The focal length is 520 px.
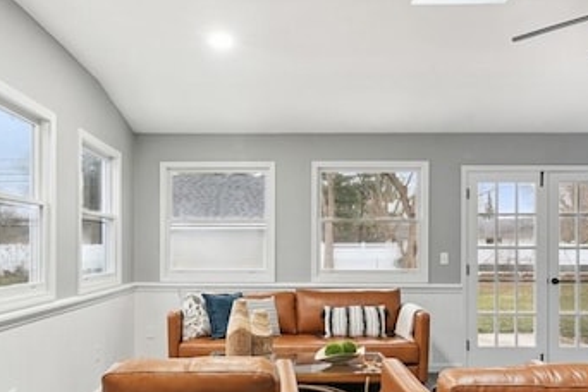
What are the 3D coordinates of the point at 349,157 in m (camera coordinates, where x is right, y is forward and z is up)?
(0.56, 5.53, 0.38)

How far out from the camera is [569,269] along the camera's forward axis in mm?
5382

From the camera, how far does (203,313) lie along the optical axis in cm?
454

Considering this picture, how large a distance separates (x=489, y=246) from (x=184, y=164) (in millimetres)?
3214

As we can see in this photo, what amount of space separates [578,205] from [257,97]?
11.1 ft

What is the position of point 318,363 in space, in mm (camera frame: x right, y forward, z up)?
(160, 3359, -1103)

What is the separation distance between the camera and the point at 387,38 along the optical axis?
12.5 ft

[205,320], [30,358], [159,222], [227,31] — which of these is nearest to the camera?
[30,358]

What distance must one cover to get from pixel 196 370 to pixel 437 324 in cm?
416

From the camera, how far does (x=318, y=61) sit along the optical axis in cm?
412

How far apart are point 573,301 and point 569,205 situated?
3.16 ft

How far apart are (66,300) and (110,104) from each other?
1930 mm

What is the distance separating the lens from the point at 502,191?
18.0ft

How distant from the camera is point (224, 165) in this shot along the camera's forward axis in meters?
5.46

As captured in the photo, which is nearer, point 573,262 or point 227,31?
point 227,31

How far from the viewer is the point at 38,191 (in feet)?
10.7

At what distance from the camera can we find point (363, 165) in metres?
5.53

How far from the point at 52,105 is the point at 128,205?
1.87 metres

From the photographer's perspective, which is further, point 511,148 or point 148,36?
point 511,148

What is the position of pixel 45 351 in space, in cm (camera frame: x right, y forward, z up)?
(-156, 310, -97)

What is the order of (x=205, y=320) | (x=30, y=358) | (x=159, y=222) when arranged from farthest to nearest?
1. (x=159, y=222)
2. (x=205, y=320)
3. (x=30, y=358)

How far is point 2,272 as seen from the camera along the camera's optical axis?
9.34ft

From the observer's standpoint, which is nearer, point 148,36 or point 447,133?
point 148,36
